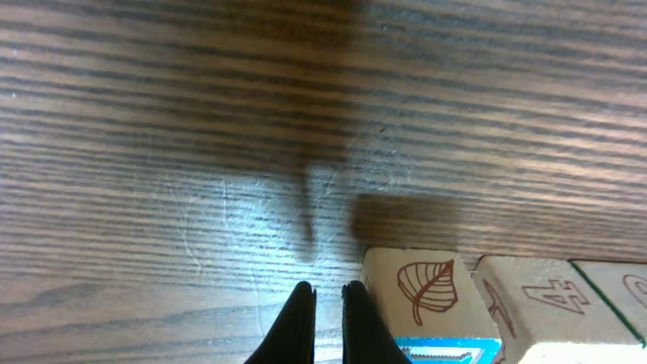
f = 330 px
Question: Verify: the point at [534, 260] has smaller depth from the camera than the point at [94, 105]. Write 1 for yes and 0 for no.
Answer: 0

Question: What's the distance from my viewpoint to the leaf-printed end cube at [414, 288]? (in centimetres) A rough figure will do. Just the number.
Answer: 9

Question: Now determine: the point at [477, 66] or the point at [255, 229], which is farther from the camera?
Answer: point at [255, 229]

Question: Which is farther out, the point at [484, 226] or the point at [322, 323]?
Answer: point at [322, 323]

